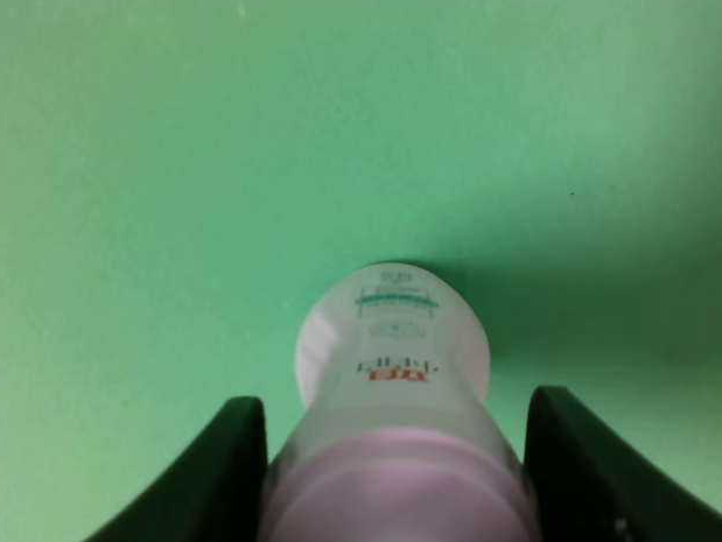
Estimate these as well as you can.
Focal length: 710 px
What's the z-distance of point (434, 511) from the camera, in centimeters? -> 9 cm.
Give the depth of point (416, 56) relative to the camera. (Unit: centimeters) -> 20 cm.
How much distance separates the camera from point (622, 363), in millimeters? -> 220 mm.
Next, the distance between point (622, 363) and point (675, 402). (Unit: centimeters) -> 2 cm.
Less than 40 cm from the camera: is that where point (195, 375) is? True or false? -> True.
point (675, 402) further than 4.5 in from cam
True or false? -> True.
